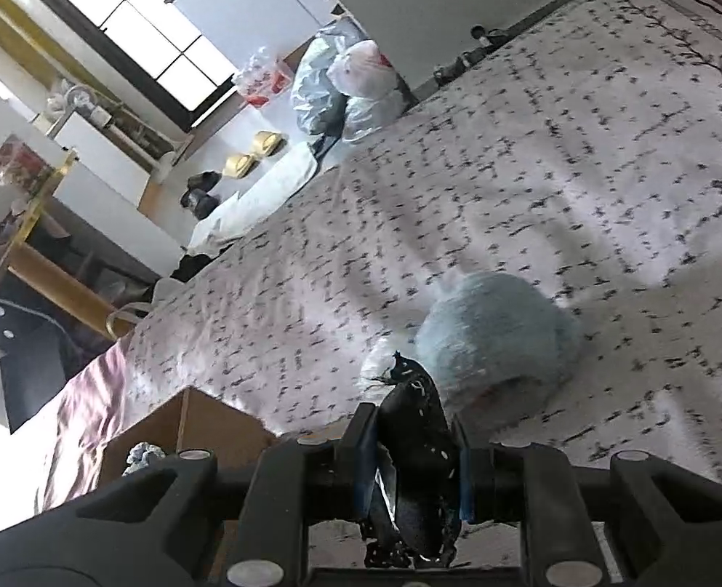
### Find the distance between the point at (355, 56) and the camera.
Options: 3702 mm | 2281 mm | 1406 mm
1406 mm

### Depth reading at the point at (217, 65)?
Options: 6009 mm | 4157 mm | 2876 mm | 8687 mm
2876 mm

### The point at (394, 469) and the point at (616, 36): distance?
Options: 702 mm | 460 mm
460 mm

### Depth to the point at (616, 36), please.
Options: 104 mm | 413 mm | 52 mm | 207 mm
413 mm

### How far apart are the point at (480, 108) and the point at (415, 486) in real space, point to point?
Options: 625 mm | 446 mm
446 mm

### how far away is the point at (355, 56) from the point at (217, 65)
Options: 1805 mm | 3150 mm
1805 mm

### distance camera the point at (480, 108)
Options: 489 mm | 260 mm
489 mm

